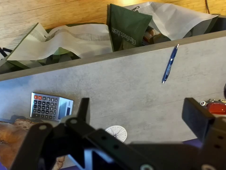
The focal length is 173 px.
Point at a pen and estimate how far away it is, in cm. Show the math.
Position in the image: (170, 63)
Opposite edges: (163, 83), (177, 44)
Size in the image = √((177 − 163)² + (83 − 44)²) = 41 px
Real size ≈ 14.4 cm
Distance = focal length × real size ÷ size in the image = 173 × 14.4 ÷ 41 = 60.8 cm
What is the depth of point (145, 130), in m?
0.733
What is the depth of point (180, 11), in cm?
110.9
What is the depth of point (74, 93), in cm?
61.8
